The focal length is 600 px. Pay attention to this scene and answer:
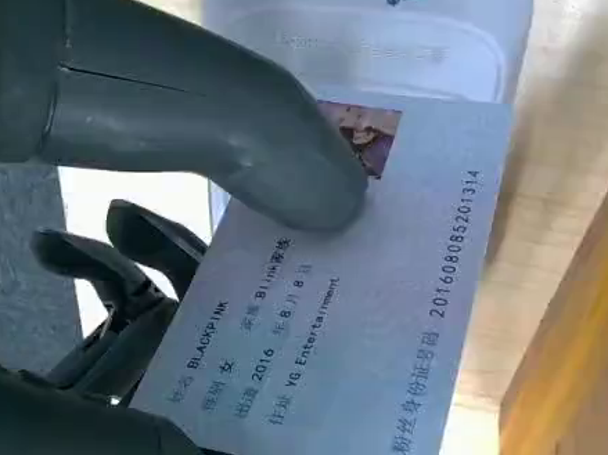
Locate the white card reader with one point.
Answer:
[373, 0]

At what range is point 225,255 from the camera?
0.129 metres

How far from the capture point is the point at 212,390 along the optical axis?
114 mm

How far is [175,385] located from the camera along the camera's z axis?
0.380 ft

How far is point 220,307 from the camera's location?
12.3 centimetres

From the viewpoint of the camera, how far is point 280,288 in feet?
0.400

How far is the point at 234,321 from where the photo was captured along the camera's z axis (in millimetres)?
120

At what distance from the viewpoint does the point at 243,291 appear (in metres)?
0.123

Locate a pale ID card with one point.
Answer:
[344, 306]

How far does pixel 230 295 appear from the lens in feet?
0.405
